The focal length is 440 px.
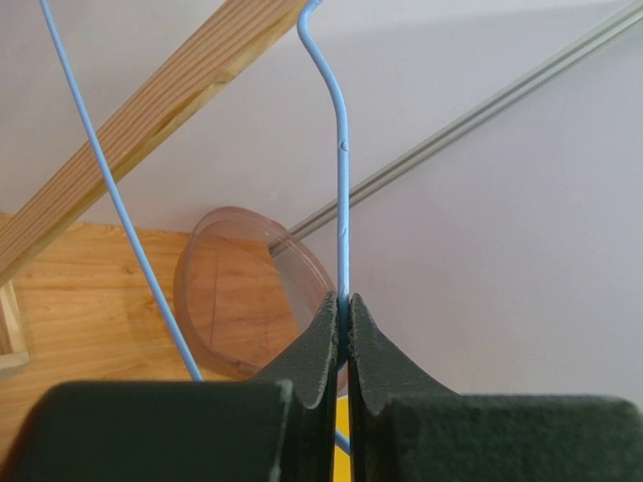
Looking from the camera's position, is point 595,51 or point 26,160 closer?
point 26,160

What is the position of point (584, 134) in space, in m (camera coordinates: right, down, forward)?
(0.497, -0.202, 0.789)

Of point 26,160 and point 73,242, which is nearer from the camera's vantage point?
point 26,160

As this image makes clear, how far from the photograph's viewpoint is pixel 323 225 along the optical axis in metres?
1.07

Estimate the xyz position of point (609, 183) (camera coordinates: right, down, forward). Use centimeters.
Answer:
(52.8, -10.6, 76.2)

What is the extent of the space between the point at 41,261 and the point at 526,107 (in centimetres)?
88.6

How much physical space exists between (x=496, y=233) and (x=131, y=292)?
68.5cm

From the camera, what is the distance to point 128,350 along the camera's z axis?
2.223 feet

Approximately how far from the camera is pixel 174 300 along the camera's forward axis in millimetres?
778

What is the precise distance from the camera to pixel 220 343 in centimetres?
82.1

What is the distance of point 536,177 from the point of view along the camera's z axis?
32.55 inches

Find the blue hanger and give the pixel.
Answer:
(343, 200)

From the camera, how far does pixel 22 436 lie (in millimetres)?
33

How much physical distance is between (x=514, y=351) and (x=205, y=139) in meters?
0.68

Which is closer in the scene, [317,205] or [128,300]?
[128,300]

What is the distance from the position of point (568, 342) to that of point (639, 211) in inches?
10.49

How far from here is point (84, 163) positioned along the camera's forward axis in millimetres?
412

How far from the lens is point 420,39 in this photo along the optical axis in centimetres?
62.8
